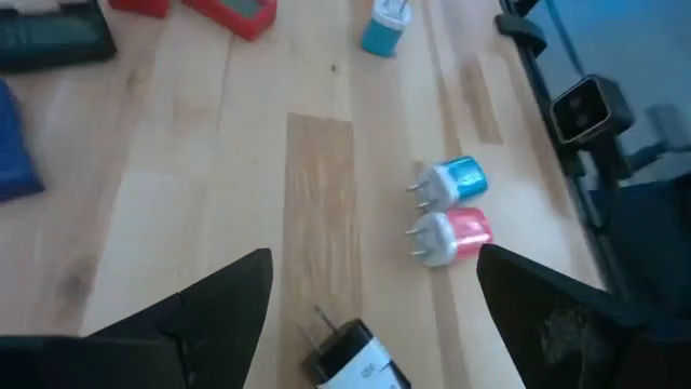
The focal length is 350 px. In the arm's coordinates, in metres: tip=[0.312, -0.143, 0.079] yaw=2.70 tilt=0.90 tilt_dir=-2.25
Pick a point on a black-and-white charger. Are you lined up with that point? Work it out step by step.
Black-and-white charger: at (356, 361)
Where the gripper would land if lowered straight down: (319, 314)
Gap right in the picture ≈ 0.011 m
Gap up in the picture ≈ -0.025 m
Picture right, in the arm's axes = (cos(yaw), sin(yaw)) = (cos(2.70), sin(2.70)) = (-0.904, 0.427)
Picture up, in the arm's axes = (-sin(yaw), cos(yaw)) = (-0.427, -0.904)
Move = gap right * picture right + gap up * picture up = 0.011 * (-0.904, 0.427) + (-0.025) * (-0.427, -0.904) = (0.001, 0.027) m
Target = tip + move = (0.312, -0.143) + (0.001, 0.027) = (0.313, -0.116) m
Distance to move = sqrt(0.001^2 + 0.027^2) = 0.027 m
Lined up (within 0.02 m)? 0.027 >= 0.02, so no
